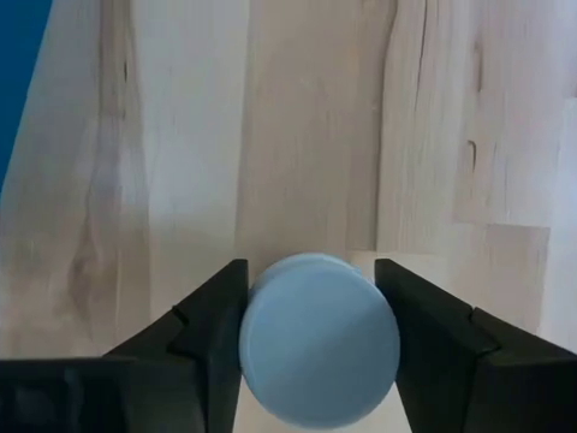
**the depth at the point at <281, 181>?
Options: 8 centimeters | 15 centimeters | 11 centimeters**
15 centimeters

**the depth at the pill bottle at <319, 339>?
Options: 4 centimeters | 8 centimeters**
8 centimeters

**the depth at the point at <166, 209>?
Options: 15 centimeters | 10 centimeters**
15 centimeters

